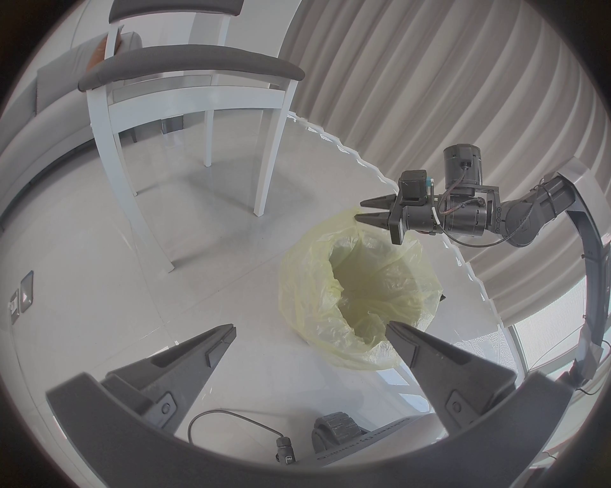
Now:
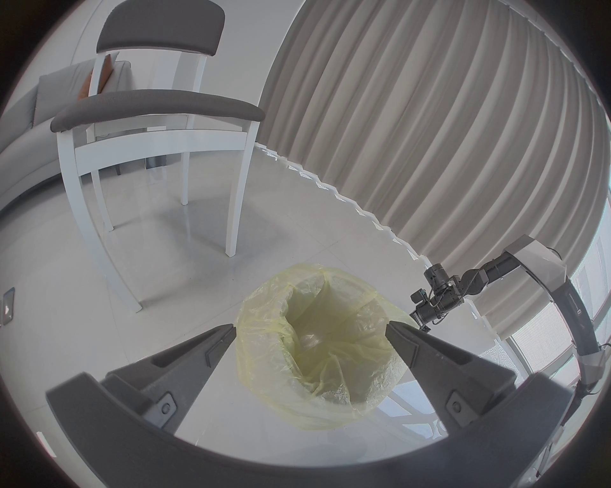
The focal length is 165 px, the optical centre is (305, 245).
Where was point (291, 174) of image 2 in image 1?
[311, 136]
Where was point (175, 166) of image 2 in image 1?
[195, 128]
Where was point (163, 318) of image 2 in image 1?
[196, 277]
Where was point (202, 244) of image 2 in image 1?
[230, 205]
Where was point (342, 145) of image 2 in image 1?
[367, 108]
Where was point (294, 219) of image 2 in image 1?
[318, 182]
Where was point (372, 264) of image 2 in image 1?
hidden
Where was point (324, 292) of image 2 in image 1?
[356, 247]
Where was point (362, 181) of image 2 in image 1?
[386, 146]
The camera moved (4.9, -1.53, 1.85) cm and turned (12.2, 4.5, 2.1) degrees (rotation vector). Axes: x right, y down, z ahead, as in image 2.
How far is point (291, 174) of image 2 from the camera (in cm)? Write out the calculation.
Same point in image 1: (311, 136)
Lens distortion: too large to triangulate
Estimated depth ~ 140.2 cm
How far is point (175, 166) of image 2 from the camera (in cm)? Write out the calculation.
Same point in image 1: (195, 128)
Lens distortion: too large to triangulate
Estimated depth ~ 84.1 cm
